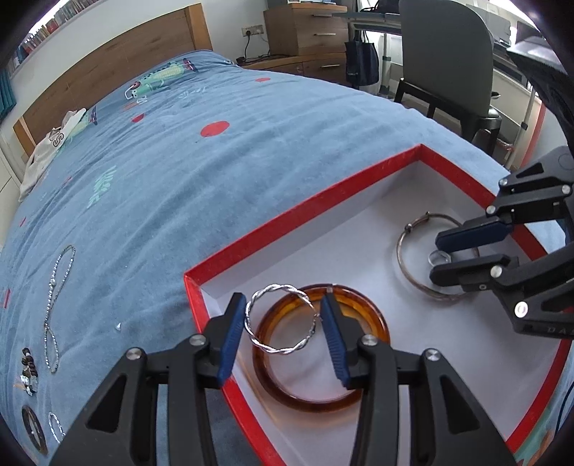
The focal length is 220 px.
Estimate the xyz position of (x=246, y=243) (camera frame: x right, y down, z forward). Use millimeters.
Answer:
(-20, 1, 117)

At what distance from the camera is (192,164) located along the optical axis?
0.727ft

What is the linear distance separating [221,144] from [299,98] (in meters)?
0.169

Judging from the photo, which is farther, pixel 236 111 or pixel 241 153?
pixel 236 111

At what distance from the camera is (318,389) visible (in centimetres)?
9.6

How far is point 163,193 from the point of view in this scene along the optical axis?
19.9 cm

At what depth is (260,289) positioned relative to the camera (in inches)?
5.01

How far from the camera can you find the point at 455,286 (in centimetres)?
11.2

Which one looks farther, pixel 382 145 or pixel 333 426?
pixel 382 145

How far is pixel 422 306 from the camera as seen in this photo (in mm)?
110

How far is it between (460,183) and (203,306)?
0.196 m

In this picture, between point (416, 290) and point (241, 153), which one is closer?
point (416, 290)

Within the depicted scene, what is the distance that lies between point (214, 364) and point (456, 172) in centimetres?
19.3

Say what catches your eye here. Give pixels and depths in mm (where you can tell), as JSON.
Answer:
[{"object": "amber bangle", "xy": [319, 358]}, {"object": "red box", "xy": [305, 212], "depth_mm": 125}, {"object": "twisted silver bangle", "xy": [282, 319]}]

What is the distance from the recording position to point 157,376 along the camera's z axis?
61mm

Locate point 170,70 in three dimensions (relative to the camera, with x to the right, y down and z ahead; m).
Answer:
(-0.565, -0.849, 0.734)

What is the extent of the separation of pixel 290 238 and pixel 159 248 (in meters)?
0.107

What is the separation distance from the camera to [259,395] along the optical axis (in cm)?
9.5
